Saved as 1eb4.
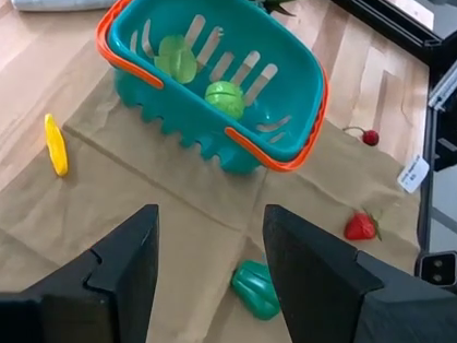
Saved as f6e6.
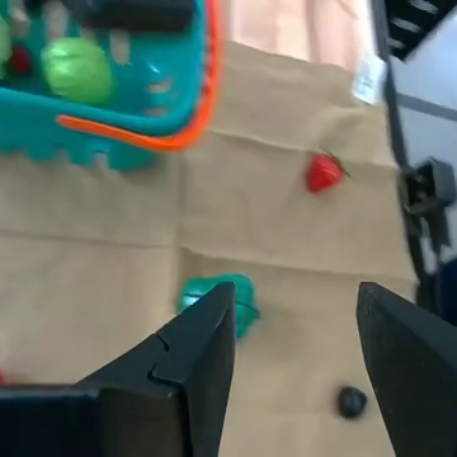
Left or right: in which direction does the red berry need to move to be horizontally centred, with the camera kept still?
left

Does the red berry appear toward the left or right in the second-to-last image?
right

